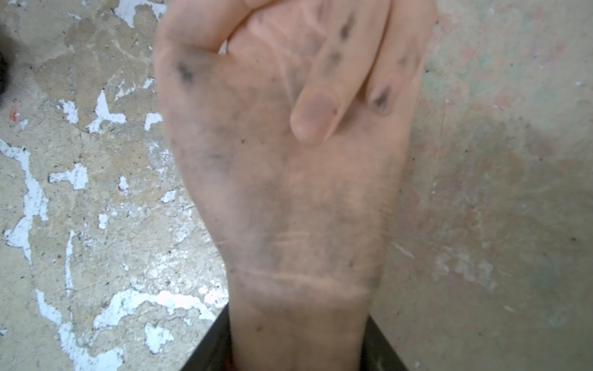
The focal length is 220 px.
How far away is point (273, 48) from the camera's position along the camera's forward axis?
2.82 inches

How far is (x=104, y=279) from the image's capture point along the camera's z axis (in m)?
0.120

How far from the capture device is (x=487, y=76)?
11.4 cm

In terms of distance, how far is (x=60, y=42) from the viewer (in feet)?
0.411

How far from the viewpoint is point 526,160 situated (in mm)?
112

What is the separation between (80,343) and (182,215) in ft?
0.281

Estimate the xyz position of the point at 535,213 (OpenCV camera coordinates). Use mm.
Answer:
(115, 12, 112)

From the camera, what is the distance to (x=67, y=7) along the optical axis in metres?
0.126

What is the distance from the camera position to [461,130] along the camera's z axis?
11.4cm

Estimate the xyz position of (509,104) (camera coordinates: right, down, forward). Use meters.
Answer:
(0.105, -0.038, 0.113)

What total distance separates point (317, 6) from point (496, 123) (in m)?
0.104

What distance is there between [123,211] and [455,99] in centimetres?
18.3

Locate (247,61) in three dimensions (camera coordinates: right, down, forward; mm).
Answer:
(-16, -36, 70)

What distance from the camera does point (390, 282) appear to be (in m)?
0.114

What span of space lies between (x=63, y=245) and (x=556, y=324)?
0.834ft

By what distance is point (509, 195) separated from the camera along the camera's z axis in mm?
112

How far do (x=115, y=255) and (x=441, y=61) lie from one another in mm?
197

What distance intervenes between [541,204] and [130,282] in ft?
0.695
